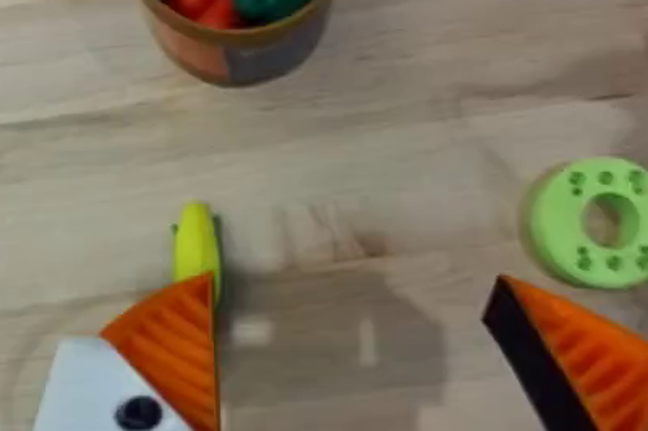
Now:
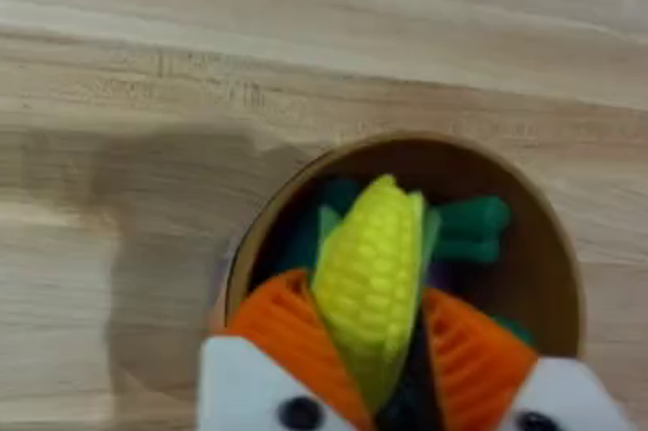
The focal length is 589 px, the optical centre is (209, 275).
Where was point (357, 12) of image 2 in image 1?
out of view
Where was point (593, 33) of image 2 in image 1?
out of view
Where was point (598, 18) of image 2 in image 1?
out of view
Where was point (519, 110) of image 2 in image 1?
out of view
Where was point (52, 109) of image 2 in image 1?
out of view
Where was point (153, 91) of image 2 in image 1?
out of view
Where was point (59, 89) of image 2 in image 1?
out of view
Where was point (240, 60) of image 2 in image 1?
out of view
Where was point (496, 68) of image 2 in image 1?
out of view
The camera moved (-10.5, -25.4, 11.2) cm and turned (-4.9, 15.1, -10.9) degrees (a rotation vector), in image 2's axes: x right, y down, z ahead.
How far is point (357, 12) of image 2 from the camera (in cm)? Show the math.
Match in image 1: out of view, so can't triangulate
Depth by eye ≈ 31.2 cm
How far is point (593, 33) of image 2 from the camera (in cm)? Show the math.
Match in image 1: out of view, so can't triangulate
Depth by eye ≈ 34.4 cm
